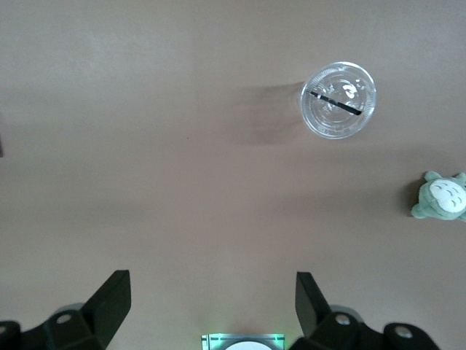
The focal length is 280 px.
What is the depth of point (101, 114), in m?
0.52
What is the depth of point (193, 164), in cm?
54.2
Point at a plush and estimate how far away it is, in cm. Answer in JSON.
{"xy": [442, 196], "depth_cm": 49.6}
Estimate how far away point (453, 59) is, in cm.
48.2
